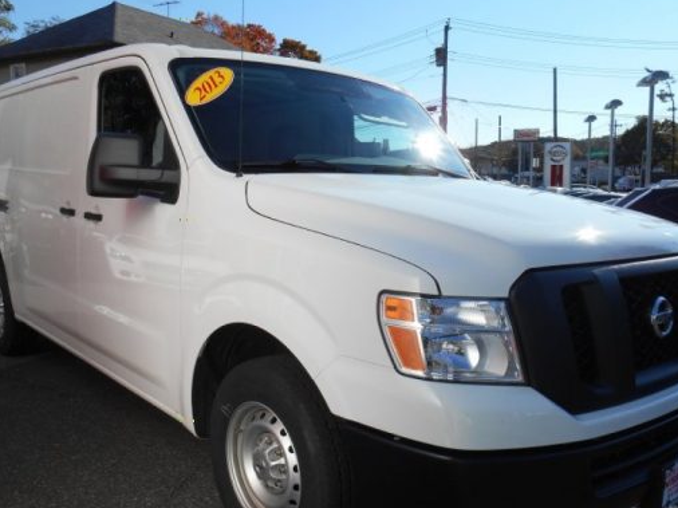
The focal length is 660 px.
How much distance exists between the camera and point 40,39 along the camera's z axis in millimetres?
36621

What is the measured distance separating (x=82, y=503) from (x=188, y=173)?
5.25ft

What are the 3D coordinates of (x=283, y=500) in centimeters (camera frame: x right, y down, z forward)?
(-21, 92, 243)

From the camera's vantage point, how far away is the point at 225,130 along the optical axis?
120 inches

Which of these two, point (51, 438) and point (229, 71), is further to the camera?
point (51, 438)

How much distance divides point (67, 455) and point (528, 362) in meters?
2.70

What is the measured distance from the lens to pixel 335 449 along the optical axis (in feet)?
7.03

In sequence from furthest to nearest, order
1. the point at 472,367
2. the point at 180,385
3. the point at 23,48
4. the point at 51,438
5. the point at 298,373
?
the point at 23,48 → the point at 51,438 → the point at 180,385 → the point at 298,373 → the point at 472,367

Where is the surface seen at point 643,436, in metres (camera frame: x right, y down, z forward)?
(0.99, 0.59, 2.12)

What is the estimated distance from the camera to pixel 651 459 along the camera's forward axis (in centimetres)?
218

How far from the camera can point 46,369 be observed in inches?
200

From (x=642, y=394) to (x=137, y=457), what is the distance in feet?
8.47

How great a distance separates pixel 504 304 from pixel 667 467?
0.88 meters

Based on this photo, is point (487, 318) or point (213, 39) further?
point (213, 39)

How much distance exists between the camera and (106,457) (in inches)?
139

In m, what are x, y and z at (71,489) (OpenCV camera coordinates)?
(-1.29, 1.14, 3.15)

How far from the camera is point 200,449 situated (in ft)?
12.0

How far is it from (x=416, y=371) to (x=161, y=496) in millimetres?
1777

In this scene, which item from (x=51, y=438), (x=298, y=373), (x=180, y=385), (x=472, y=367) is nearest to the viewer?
(x=472, y=367)

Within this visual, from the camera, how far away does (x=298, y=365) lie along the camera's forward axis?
2.32 meters

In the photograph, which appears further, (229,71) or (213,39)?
(213,39)

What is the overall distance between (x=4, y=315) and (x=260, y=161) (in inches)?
134

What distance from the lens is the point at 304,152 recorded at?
3181 mm
